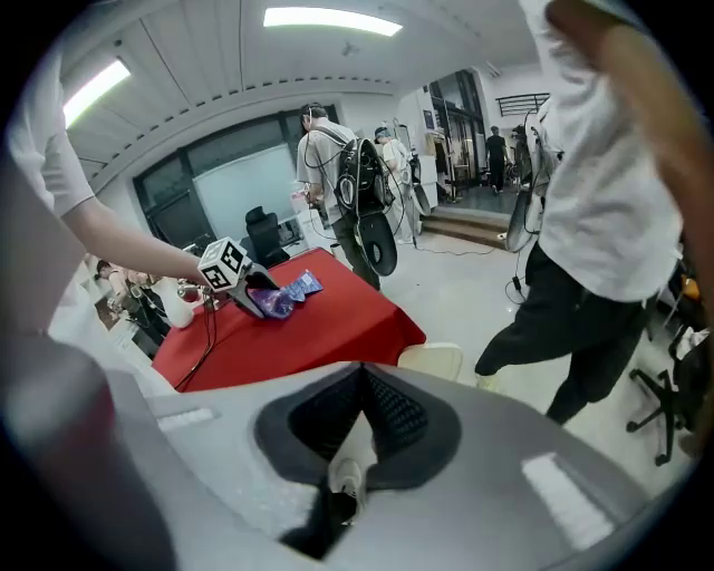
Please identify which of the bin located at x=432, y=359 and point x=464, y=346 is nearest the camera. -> The bin located at x=432, y=359.
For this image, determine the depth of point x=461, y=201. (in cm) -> About 320.8 centimetres.
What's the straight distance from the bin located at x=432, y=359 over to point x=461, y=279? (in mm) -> About 1373 millimetres.
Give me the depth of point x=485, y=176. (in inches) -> About 174.8 inches.
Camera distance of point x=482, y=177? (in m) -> About 4.556 metres.
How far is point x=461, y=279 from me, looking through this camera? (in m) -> About 1.539 metres.
